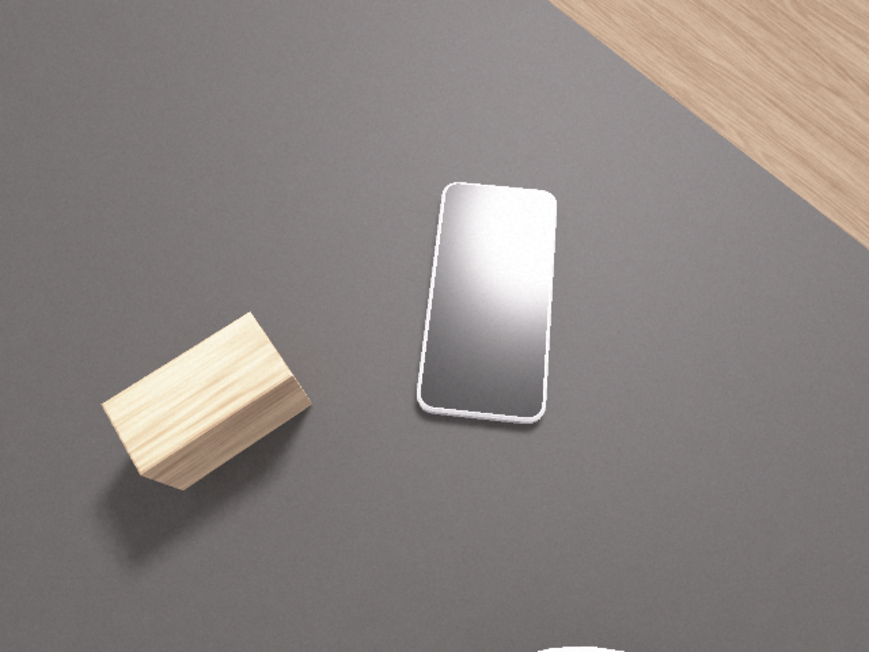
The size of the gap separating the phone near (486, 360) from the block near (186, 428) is 58 millimetres.
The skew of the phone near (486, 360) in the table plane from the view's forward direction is 7 degrees.
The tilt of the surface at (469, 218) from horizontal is 0 degrees.
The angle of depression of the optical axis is 69 degrees.
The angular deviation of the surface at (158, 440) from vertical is 90 degrees.
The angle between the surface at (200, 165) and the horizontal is 0 degrees.
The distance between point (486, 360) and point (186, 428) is 158 millimetres.
